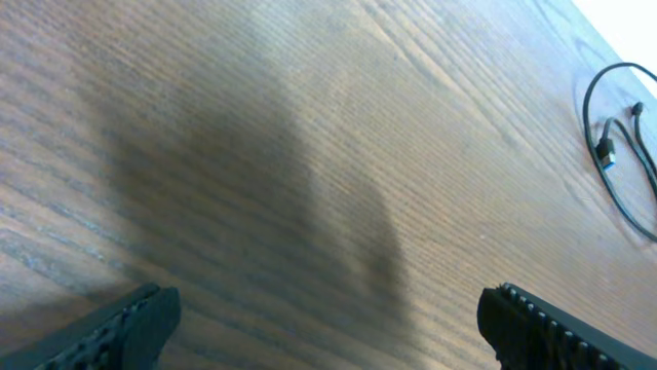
> Along the approach direction, how far must the gripper still advance to reach the small plug @ (606, 152) in millimeters? Roughly is fine.
223 mm
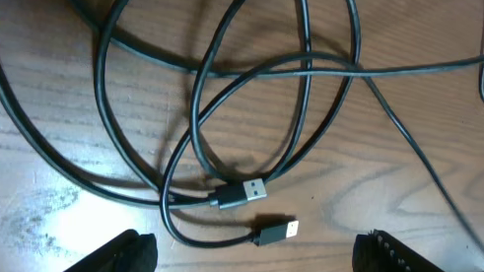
> Along the approach direction, how far must the gripper still advance to reach the black USB plug @ (230, 195) in millimeters? Roughly is fine.
86 mm
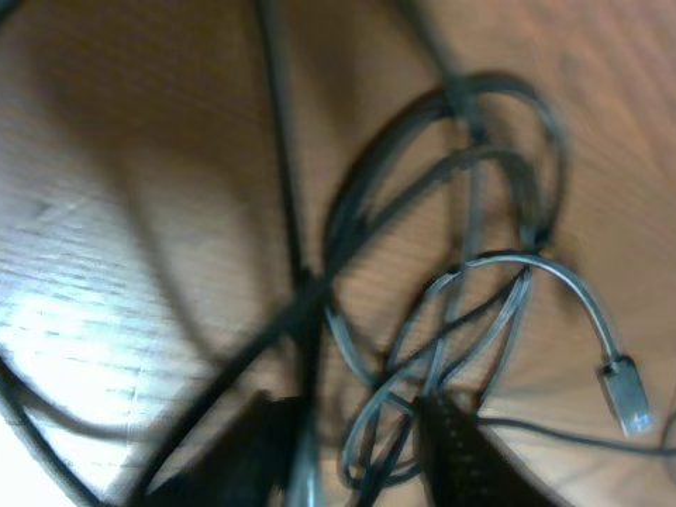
> Along the approach direction, how far must the gripper still advance to reach the plug @ (620, 375) in millimeters? Roughly is fine.
155 mm
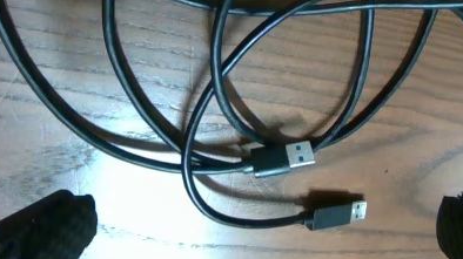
> Along the approach direction, how far must the gripper still advance to reach the black USB plug @ (274, 159) in millimeters? Roughly is fine.
78 mm
